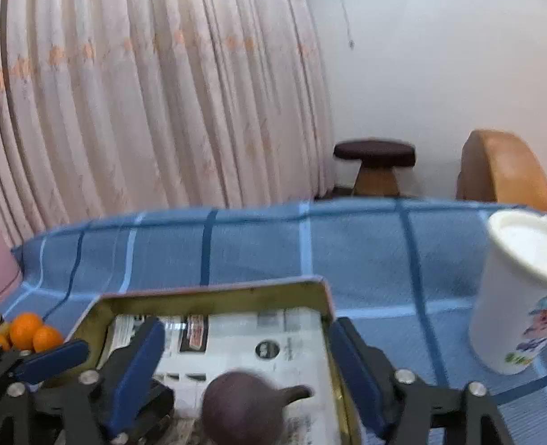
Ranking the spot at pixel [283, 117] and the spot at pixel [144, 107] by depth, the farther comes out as the spot at pixel [283, 117].
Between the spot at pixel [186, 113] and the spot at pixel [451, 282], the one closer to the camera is the spot at pixel [451, 282].
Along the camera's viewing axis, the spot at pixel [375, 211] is 0.267m out.
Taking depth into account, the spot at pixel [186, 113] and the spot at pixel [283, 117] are 0.887m apart.
